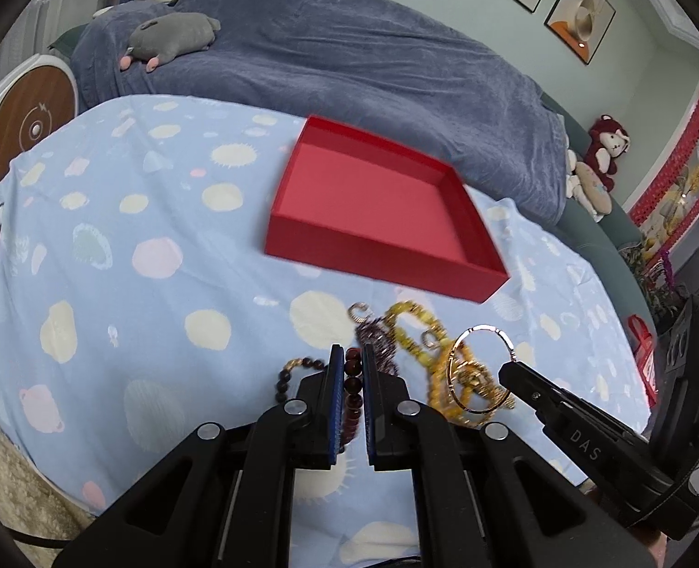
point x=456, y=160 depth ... 92 cm
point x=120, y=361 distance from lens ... 14 cm
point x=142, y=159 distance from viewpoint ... 25 cm
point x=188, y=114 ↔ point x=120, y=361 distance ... 42 cm
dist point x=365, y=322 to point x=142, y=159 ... 32 cm
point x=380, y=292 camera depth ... 26 cm
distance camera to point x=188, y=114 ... 36 cm
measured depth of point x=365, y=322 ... 23 cm
